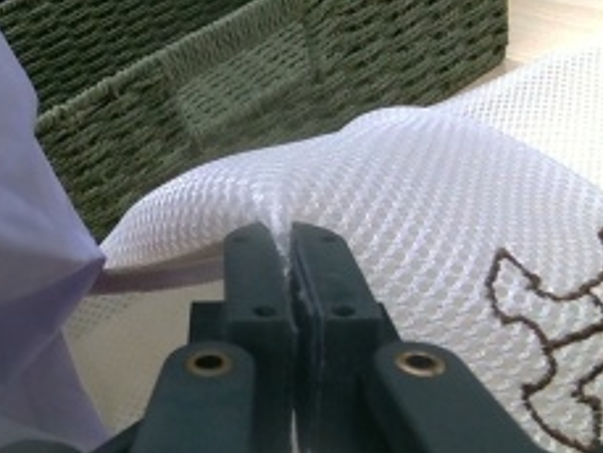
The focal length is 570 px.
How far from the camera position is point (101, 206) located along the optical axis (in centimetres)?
28.7

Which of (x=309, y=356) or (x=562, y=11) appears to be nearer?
(x=309, y=356)

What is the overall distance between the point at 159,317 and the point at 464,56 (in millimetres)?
253

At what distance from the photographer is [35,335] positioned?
0.140 metres

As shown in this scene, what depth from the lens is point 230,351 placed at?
0.238ft

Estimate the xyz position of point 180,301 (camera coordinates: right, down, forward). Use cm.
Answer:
(-6.8, 4.2, 31.3)

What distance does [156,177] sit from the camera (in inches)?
11.73

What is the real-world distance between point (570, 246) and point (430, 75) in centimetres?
21.5

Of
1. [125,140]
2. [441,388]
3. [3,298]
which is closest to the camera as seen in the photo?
[441,388]

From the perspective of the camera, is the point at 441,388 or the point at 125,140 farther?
the point at 125,140

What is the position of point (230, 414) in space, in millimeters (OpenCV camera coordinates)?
(-8, 20, 61)

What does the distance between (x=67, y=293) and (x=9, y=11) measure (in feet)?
1.261

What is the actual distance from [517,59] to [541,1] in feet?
0.267

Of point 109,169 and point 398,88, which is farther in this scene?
point 398,88

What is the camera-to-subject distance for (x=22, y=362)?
138 millimetres

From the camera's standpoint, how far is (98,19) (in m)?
0.477

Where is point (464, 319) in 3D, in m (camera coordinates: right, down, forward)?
(0.045, 0.026, 0.167)

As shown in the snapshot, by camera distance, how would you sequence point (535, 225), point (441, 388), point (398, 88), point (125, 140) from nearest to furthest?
1. point (441, 388)
2. point (535, 225)
3. point (125, 140)
4. point (398, 88)

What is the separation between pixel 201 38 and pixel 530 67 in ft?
0.718

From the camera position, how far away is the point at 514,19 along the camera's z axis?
1.457 feet

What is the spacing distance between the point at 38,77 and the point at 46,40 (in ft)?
0.103

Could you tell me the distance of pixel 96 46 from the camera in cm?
48.4

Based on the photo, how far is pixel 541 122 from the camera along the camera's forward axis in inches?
13.56
